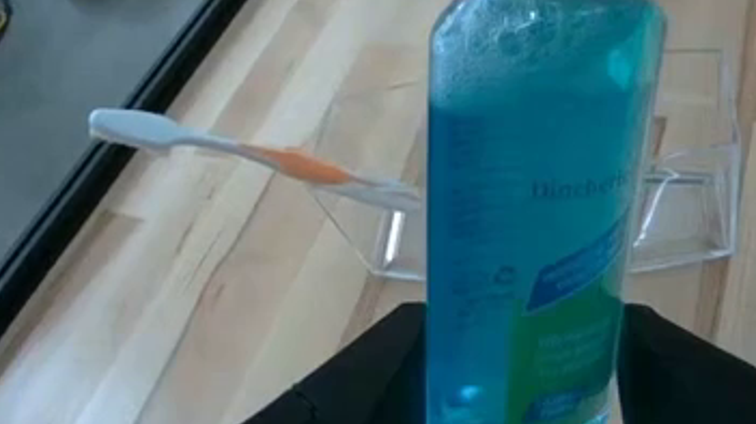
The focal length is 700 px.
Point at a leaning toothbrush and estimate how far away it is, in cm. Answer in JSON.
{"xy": [205, 140], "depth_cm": 27.8}
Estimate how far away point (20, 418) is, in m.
0.385
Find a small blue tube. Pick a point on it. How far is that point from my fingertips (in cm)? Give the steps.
Where the fingertips would meet: pixel (523, 332), depth ≈ 11.0 cm
Small blue tube: pixel (533, 186), depth ≈ 8.2 cm
Ahead = object depth − fingertip depth = 8.2 − 11.0 = -2.8 cm
Right of the fingertips ≈ -0.1 cm
Down from the fingertips ≈ -2.2 cm
Distance = √(ahead² + right² + down²) = √((-2.8)² + (-0.1)² + (-2.2)²) = 3.6 cm
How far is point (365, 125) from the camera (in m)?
0.445
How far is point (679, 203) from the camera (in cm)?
34.4
